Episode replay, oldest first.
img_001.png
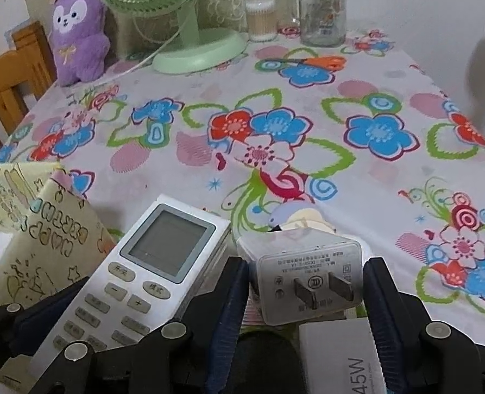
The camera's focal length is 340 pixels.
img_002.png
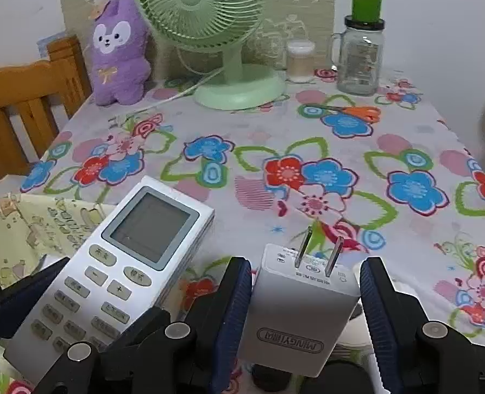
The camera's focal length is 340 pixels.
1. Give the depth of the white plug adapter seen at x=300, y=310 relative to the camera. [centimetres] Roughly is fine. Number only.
11
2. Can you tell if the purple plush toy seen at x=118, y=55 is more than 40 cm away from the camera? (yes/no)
yes
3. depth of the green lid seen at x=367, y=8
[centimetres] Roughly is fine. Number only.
46
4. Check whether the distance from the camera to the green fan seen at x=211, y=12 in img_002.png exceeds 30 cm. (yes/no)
yes
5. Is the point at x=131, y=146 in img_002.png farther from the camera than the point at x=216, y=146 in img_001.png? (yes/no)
yes
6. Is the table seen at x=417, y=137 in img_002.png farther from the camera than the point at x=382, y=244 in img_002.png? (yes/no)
yes
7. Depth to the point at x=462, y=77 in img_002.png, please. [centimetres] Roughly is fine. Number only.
65
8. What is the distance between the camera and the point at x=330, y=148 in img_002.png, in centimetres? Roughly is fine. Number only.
45
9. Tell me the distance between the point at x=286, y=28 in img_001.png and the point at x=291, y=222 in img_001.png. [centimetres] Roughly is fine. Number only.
51
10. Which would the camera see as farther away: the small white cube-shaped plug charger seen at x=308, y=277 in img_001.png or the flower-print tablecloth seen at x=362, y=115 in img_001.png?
flower-print tablecloth
